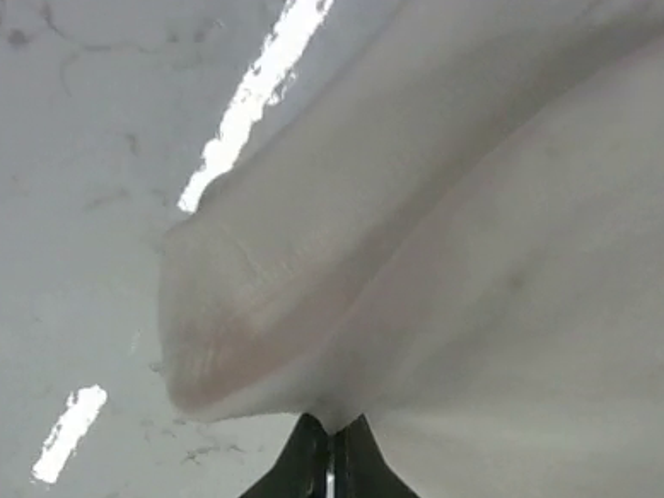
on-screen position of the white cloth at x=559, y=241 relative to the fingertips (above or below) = above
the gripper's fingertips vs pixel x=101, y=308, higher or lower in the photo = lower
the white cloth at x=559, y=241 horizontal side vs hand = right
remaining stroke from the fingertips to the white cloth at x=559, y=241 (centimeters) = 2
